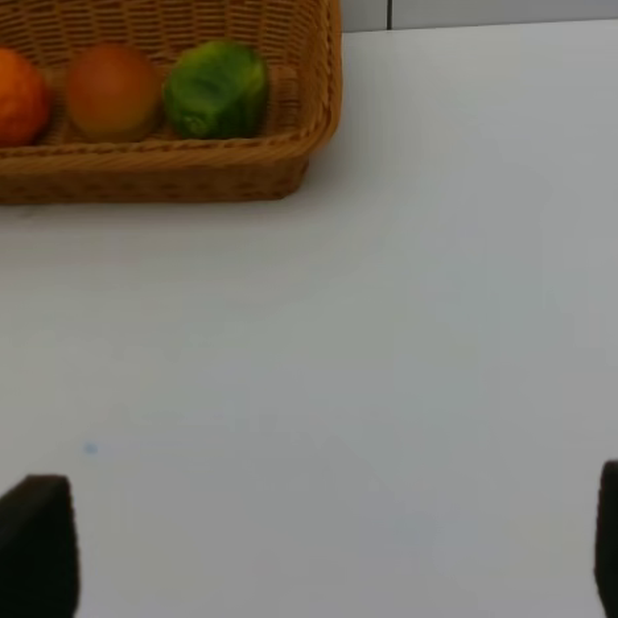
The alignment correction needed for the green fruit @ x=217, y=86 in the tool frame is 58 mm to the left and 12 mm up.
